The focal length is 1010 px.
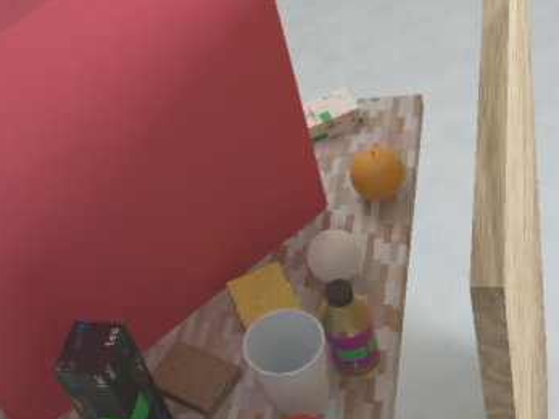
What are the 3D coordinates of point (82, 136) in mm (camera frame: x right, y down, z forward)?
(-207, -78, 1061)

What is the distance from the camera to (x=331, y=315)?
1.138 metres

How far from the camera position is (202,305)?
51.89 inches

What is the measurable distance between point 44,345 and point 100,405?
13.4 cm

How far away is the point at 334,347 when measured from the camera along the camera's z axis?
3.834ft

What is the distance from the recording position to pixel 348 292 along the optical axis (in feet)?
3.688

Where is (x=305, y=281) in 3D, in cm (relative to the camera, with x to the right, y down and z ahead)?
(3.2, 9.2, 131.4)

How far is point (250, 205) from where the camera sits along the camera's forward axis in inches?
50.75

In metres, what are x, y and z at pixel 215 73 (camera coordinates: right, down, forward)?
(-0.072, -0.153, 1.145)

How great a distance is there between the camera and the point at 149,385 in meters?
1.131

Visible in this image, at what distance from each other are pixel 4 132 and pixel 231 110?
0.296m

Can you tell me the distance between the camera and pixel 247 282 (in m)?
1.294

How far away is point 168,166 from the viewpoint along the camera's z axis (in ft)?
3.819

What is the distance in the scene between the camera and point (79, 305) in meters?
1.172
